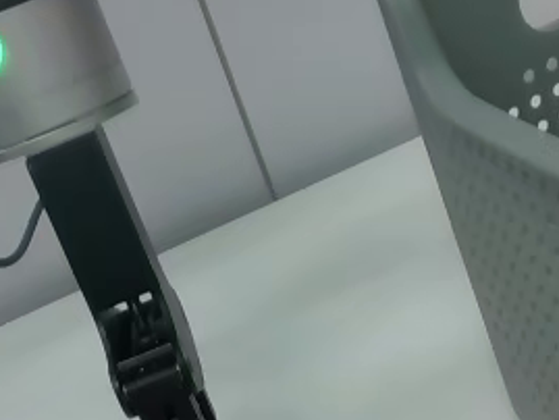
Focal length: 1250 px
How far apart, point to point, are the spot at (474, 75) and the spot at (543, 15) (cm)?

34.2 centimeters

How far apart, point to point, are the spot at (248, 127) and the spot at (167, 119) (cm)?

5.1 centimeters

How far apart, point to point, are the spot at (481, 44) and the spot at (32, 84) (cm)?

18.2 centimeters

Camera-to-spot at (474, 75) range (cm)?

47.2 centimeters

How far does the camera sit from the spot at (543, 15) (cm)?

79.5 centimeters

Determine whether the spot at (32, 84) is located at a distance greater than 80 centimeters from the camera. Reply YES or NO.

NO

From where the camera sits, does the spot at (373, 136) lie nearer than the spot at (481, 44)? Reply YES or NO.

NO

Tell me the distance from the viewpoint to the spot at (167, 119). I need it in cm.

75.7 centimeters

